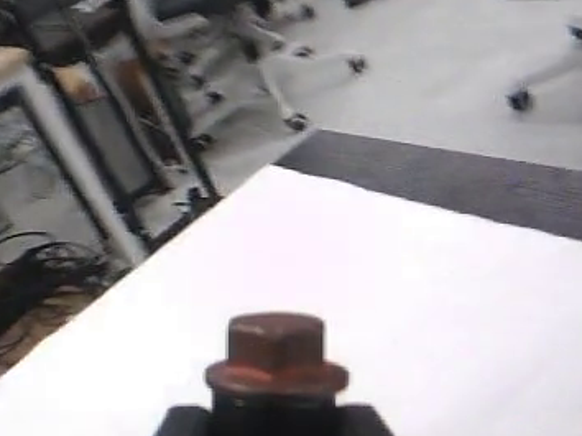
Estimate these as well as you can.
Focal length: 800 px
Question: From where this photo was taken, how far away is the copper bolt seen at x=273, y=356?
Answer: Estimated at 108 mm.

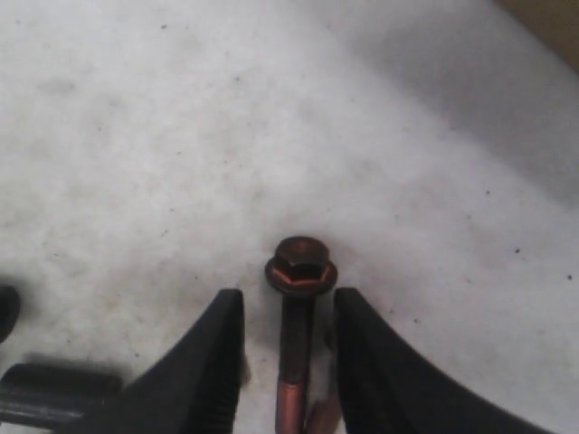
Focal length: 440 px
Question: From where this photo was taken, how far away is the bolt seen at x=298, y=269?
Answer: Estimated at 122 mm.

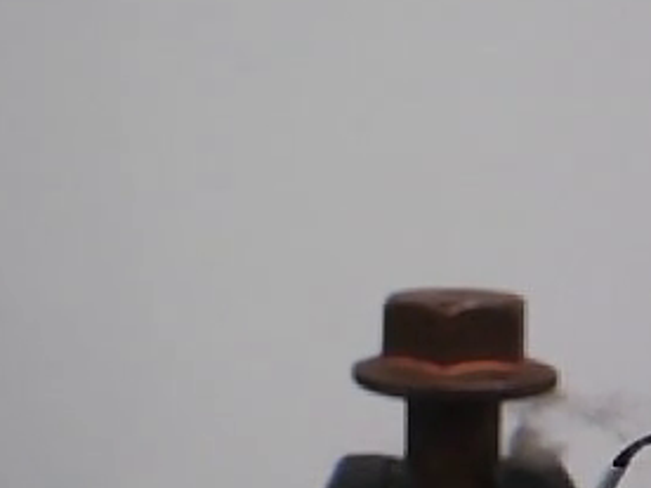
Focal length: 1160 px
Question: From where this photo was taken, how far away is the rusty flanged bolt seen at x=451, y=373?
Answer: Estimated at 102 mm.

